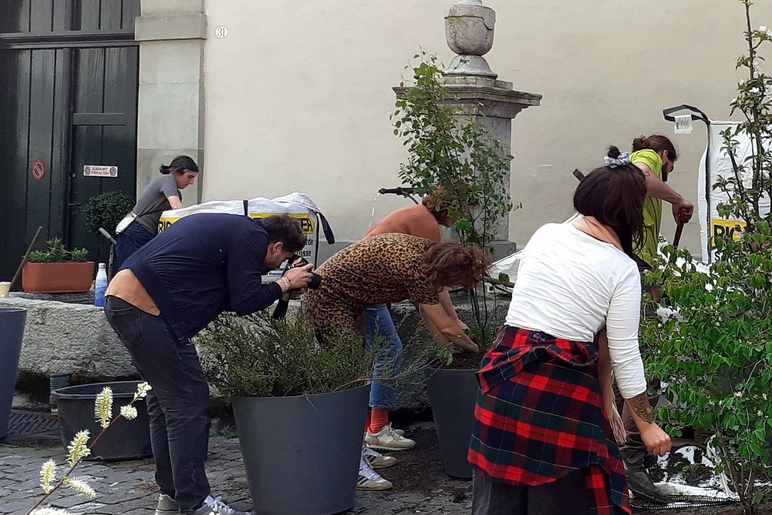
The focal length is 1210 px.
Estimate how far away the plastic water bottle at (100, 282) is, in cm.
875.8
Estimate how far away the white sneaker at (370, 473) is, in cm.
598.8
